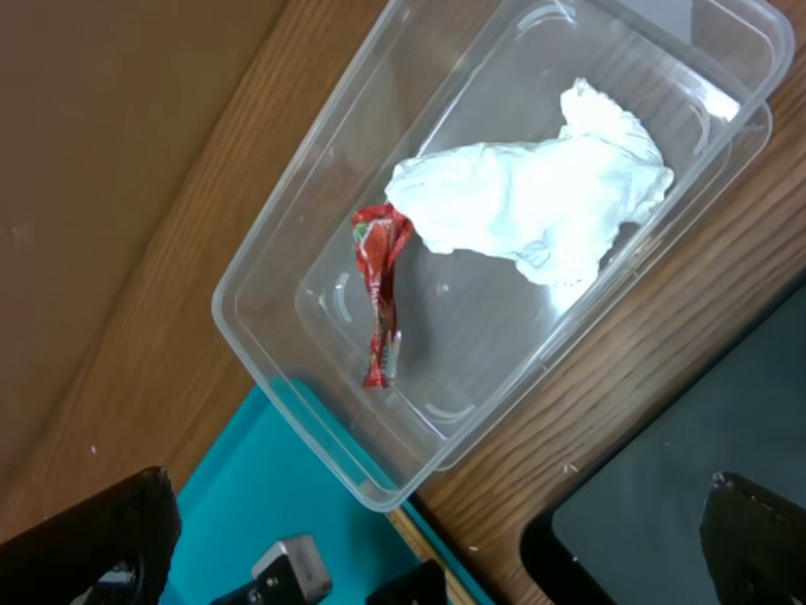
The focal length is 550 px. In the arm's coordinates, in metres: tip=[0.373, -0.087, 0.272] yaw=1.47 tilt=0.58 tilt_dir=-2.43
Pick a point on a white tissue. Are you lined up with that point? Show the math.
White tissue: pixel (527, 204)
Where the gripper would land: (629, 335)
Offset right in the picture ~ -0.058 m
Offset up in the picture ~ 0.083 m
Picture right, in the arm's axes = (cos(yaw), sin(yaw)) = (cos(1.47), sin(1.47)) = (0.101, 0.995)
Picture up, in the arm's axes = (-sin(yaw), cos(yaw)) = (-0.995, 0.101)
Move = offset right * picture right + offset up * picture up = -0.058 * (0.101, 0.995) + 0.083 * (-0.995, 0.101) = (-0.088, -0.049) m
Goal = tip + move = (0.373, -0.087) + (-0.088, -0.049) = (0.285, -0.136) m
Length of the move = sqrt((-0.088)**2 + (-0.049)**2) = 0.101 m
Lined up (within 0.02 m)? 0.101 >= 0.02, so no
